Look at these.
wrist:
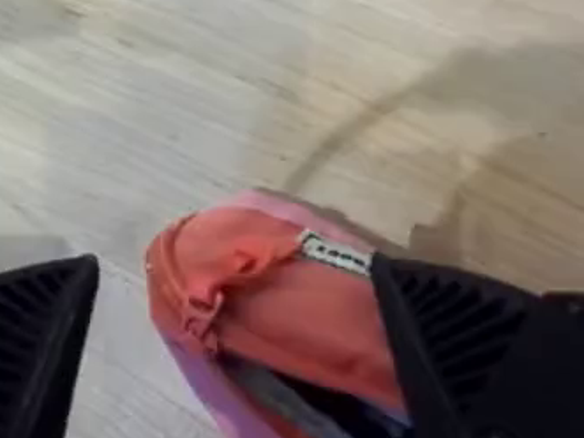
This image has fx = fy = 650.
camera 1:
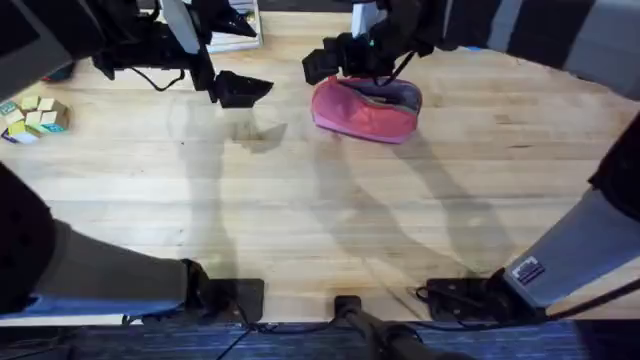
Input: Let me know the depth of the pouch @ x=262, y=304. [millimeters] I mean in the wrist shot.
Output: 201 mm
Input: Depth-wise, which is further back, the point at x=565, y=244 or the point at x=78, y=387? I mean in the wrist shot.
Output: the point at x=78, y=387
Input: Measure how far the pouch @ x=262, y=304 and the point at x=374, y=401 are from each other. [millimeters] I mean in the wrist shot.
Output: 47 mm
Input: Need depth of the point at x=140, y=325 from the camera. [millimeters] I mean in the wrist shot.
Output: 299 mm
